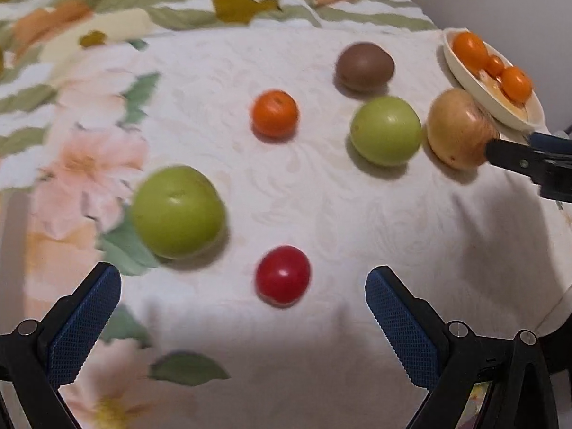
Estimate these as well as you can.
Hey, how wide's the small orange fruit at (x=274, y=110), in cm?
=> About 3.4 centimetres, judging by the image.
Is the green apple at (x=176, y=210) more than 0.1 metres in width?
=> No.
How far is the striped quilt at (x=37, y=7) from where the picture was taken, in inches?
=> Close to 21.8 inches.
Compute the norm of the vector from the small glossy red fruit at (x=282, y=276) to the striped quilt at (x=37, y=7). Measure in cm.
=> About 91.2 centimetres.
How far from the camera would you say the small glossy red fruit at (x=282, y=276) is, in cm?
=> It's about 14.5 centimetres away.
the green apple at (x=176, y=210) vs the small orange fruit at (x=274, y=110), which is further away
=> It's the small orange fruit.
